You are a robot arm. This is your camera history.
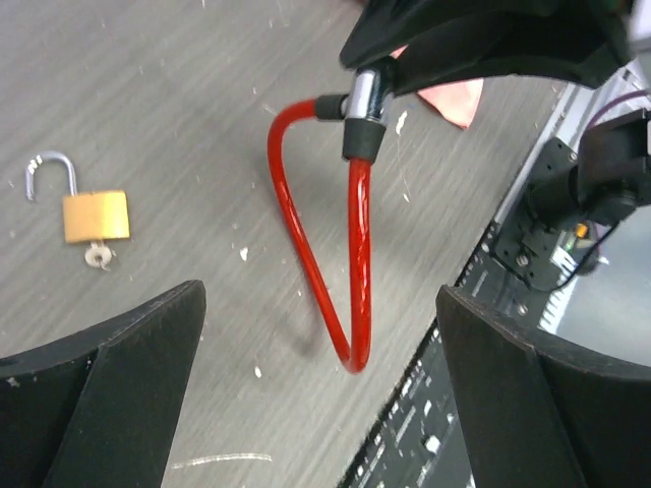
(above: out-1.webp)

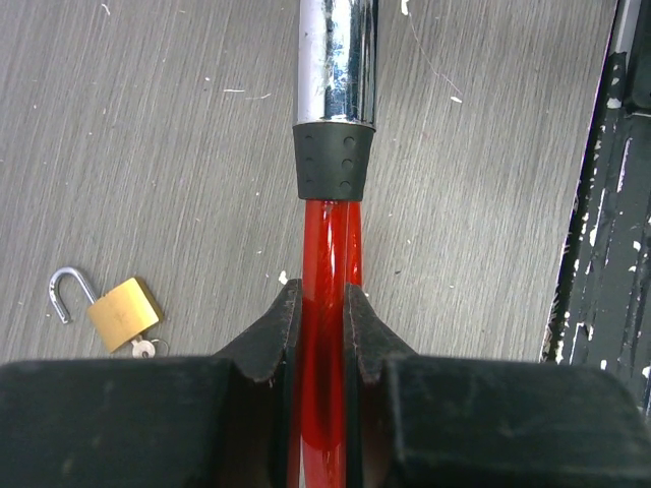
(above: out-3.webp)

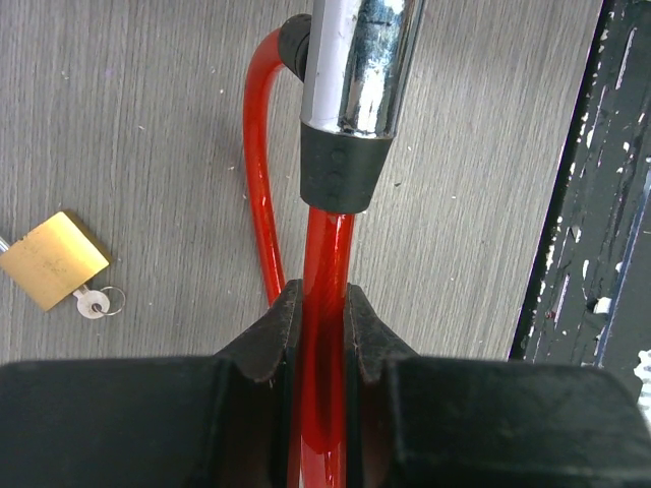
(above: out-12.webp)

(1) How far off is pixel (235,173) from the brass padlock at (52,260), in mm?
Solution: ~113 mm
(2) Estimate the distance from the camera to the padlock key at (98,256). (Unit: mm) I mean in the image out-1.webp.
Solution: ~327 mm
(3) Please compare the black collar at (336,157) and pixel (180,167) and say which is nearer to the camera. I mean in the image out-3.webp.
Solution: The black collar at (336,157)
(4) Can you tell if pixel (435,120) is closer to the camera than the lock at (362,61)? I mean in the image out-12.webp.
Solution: No
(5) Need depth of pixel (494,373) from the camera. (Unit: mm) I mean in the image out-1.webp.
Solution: ~101 mm
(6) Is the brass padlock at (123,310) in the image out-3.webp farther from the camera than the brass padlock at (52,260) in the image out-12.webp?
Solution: Yes
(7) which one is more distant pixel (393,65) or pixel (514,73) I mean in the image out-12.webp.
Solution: Pixel (514,73)
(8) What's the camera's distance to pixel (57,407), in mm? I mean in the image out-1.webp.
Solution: ~68 mm
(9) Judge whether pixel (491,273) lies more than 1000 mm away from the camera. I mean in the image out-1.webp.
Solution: No
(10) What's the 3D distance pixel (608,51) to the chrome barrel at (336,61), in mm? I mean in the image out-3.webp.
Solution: ~285 mm
